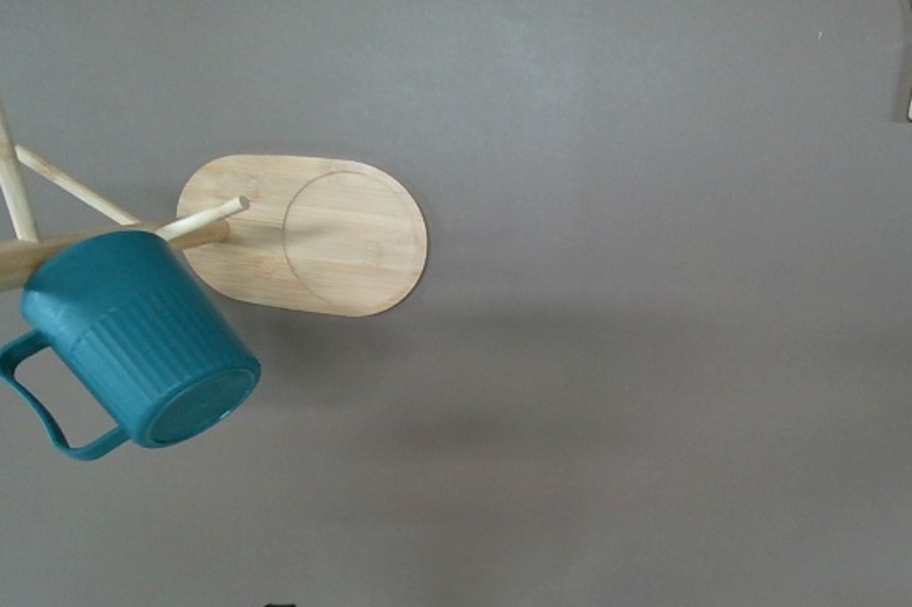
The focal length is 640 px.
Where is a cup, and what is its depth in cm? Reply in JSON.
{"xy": [115, 302], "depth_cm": 32.2}
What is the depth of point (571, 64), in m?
0.532
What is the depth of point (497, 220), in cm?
57.0
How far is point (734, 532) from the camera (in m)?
0.674
